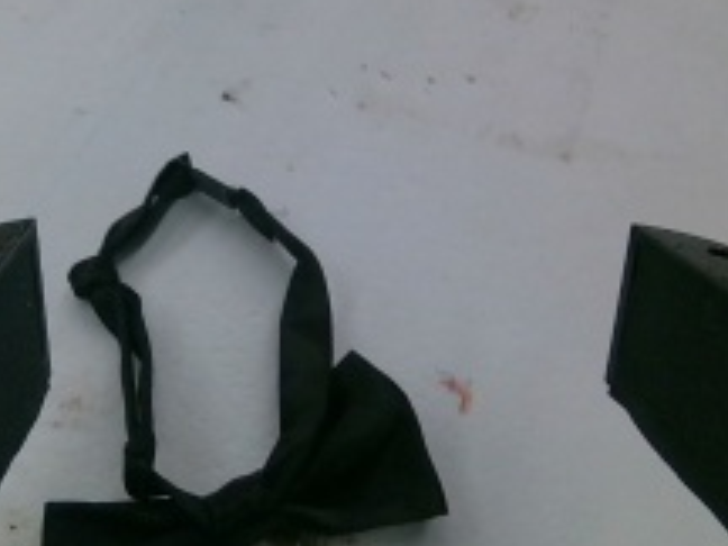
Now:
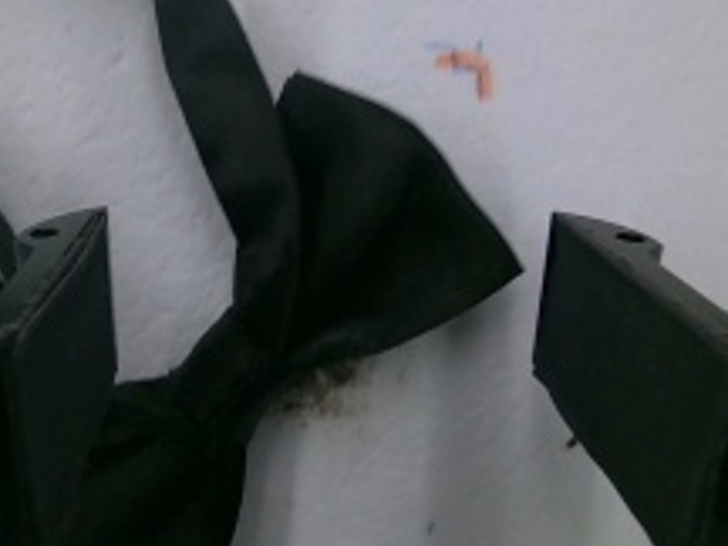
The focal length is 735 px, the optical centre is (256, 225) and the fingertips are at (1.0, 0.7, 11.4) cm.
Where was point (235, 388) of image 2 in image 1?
[244, 507]
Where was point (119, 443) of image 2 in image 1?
[155, 522]
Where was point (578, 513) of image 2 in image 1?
out of view
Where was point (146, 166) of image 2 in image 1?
[245, 378]
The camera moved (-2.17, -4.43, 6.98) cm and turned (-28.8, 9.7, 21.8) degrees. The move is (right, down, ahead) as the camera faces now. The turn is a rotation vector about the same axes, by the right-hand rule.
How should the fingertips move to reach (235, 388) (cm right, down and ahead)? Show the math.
Match in image 1: (244, 507)
Lens distortion: small
Corrected for the turn = (244, 507) rotated by (28.8, -9.7, -21.8) degrees = (155, 141)
Shift in y = 141 - 388 = -247 px
Pixels from centre = 141 - 225 = -84 px
Depth = (focal length · move down - pixels from centre · move ahead) / shift = (735 · (-4.43) - (-84) · 6.98) / (-247) = (-3256.05 - (-586.32)) / (-247) = -2669.73 / (-247) = 10.8 cm
Right of the camera = (x - centre x) · depth / focal length = (235 - 256) · 10.8 / 735 = -0.3 cm
Down from the camera = (y - centre y) · depth / focal length = (388 - 225) · 10.8 / 735 = 2.4 cm
Offset = (right, down, depth) - fingertips = (-0.3, 2.4, 10.8) - (1.0, 0.7, 11.4) = (-1.3, 1.7, -0.6) cm
Between the fingers? maybe
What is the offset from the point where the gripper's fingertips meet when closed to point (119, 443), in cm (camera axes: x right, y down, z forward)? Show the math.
Match in image 1: (155, 522)
Lens distortion: small
Corrected for the turn = (155, 522) rotated by (28.8, -9.7, -21.8) degrees = (83, 186)
Shift in y = 186 - 443 = -257 px
Pixels from centre = 186 - 225 = -39 px
Depth = (focal length · move down - pixels from centre · move ahead) / shift = (735 · (-4.43) - (-39) · 6.98) / (-257) = (-3256.05 - (-272.22)) / (-257) = -2983.83 / (-257) = 11.6 cm
Right of the camera = (x - centre x) · depth / focal length = (119 - 256) · 11.6 / 735 = -2.2 cm
Down from the camera = (y - centre y) · depth / focal length = (443 - 225) · 11.6 / 735 = 3.4 cm
Offset = (right, down, depth) - fingertips = (-2.2, 3.4, 11.6) - (1.0, 0.7, 11.4) = (-3.2, 2.7, 0.2) cm
Between the fingers? no
